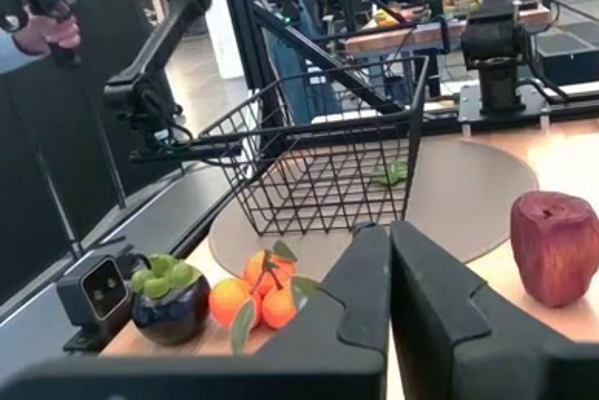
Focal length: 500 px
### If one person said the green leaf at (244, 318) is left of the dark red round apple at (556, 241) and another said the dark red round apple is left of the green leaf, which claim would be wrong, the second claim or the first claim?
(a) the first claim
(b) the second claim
b

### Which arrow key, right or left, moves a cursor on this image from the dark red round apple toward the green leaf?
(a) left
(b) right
a

